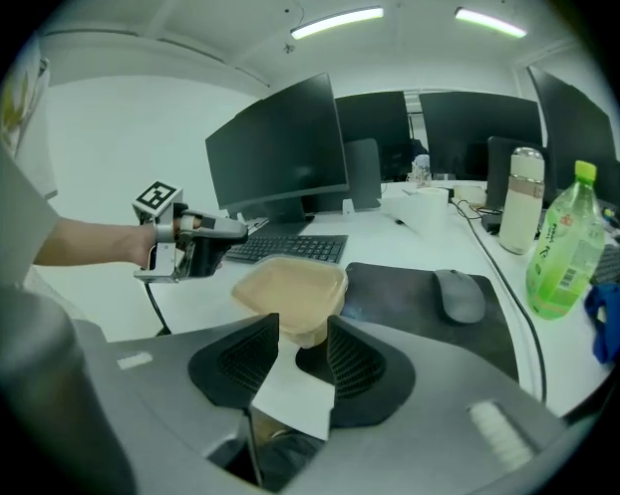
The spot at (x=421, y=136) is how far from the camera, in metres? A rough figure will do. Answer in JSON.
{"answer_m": 2.03}

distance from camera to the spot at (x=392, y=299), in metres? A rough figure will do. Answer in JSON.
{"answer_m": 0.19}

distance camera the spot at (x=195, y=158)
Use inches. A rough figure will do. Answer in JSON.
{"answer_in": 46}

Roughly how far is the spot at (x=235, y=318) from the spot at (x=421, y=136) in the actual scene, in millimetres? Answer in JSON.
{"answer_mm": 3589}

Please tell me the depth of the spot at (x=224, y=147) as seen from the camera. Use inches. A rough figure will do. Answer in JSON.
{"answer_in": 17}

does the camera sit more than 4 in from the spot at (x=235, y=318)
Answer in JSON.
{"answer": true}

